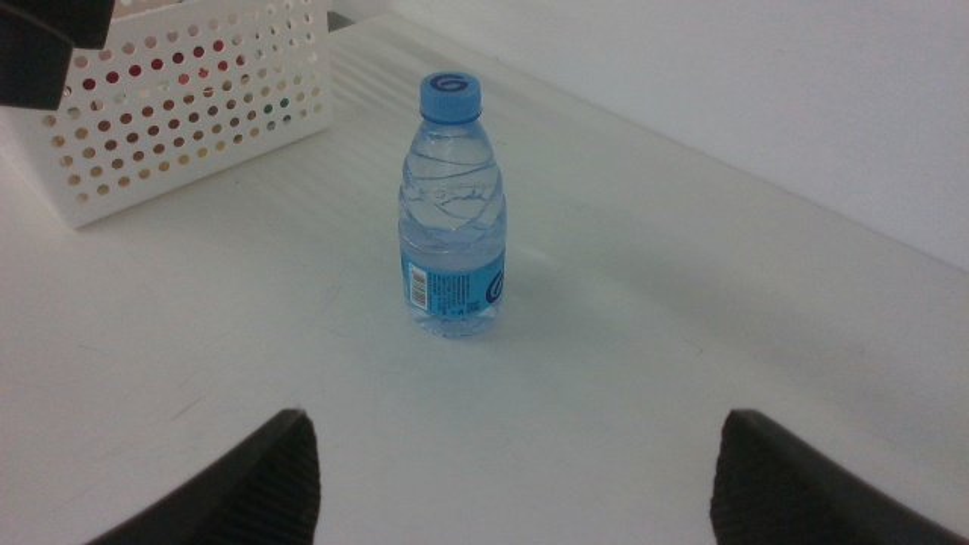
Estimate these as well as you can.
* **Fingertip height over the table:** 23.2 centimetres
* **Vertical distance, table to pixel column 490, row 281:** 5.2 centimetres
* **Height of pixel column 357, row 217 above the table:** 0.0 centimetres
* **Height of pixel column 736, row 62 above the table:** 8.5 centimetres
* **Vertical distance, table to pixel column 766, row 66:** 9.1 centimetres
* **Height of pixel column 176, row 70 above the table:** 10.3 centimetres
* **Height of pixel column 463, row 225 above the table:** 9.8 centimetres
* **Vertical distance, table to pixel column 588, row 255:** 0.0 centimetres
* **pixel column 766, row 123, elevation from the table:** 4.6 centimetres
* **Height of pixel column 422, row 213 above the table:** 10.5 centimetres
